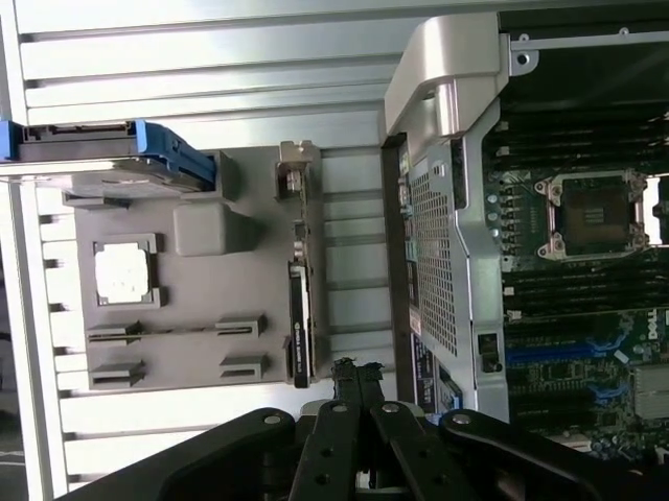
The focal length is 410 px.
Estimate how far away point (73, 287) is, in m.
0.369
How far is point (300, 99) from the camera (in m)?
0.365
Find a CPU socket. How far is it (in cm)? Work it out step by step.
Location: (596, 208)
Edges: (548, 218), (643, 212)
Span in pixels = √((643 − 548)² + (218 − 212)²) = 95 px
Physical span ≈ 8.1 cm
Distance = focal length × physical span / span in pixels = 410 × 8.1 / 95 = 35.0 cm
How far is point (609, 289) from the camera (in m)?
0.353
